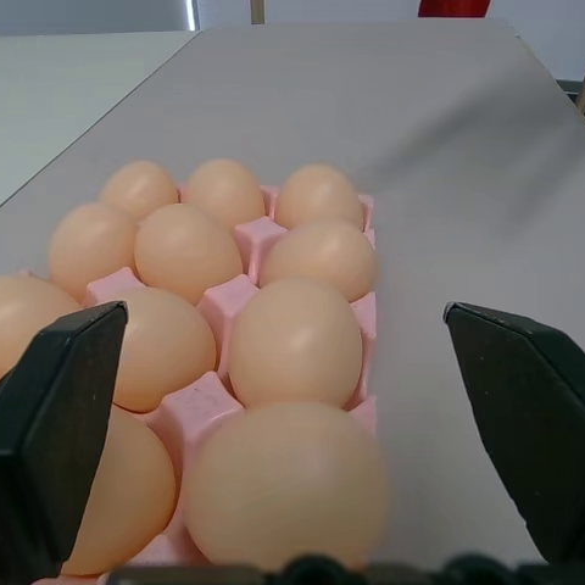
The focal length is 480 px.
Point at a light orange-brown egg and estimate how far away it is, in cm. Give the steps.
Location: (285, 484)
Edge pixels: (183, 491), (385, 481)
Size in the image = sqrt((385 - 183)**2 + (491 - 481)**2) = 202 px
Physical size ~ 4.5 cm
Distance from the camera = focal length * physical size / size in the image = 480 * 4.5 / 202 = 10.7 cm
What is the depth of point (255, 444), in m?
0.10
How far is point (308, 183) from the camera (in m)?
0.21
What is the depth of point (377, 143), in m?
0.32
